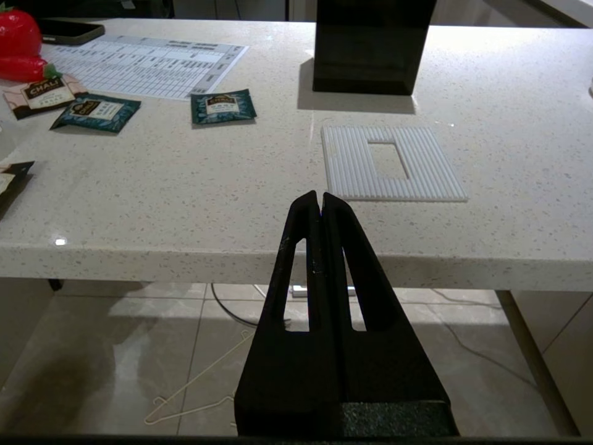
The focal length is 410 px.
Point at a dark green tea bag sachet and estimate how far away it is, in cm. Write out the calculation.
Position in the image: (220, 107)
Opposite edges: (191, 110), (252, 103)
Apparent size = √((252 − 191)² + (110 − 103)²) = 61 px
Real size ≈ 7.3 cm
Depth = focal length × real size / apparent size = 410 × 7.3 / 61 = 49.1 cm
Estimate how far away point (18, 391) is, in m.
1.115
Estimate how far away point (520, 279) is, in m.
0.333
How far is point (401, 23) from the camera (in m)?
0.472
